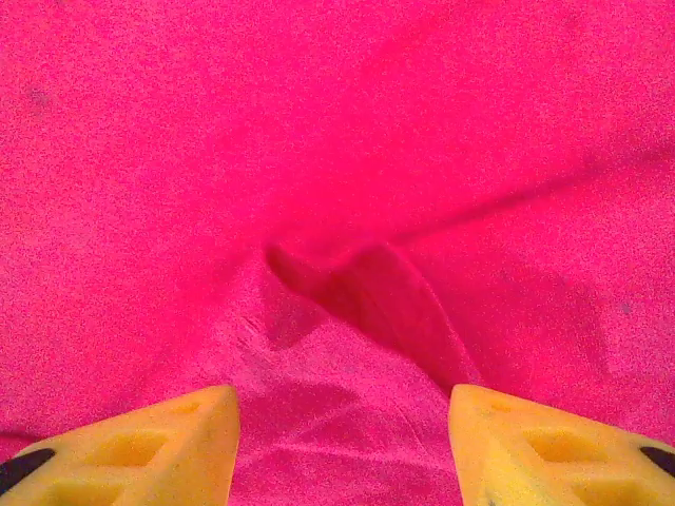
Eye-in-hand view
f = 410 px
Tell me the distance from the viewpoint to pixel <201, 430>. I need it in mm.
Roughly 73 mm.
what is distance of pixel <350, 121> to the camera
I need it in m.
Roughly 0.12 m.
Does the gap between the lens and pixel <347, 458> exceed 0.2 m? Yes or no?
No.
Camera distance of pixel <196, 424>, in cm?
Roughly 7 cm.
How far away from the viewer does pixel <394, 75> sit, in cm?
Roughly 12 cm.
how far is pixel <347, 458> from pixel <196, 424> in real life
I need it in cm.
Roughly 7 cm.
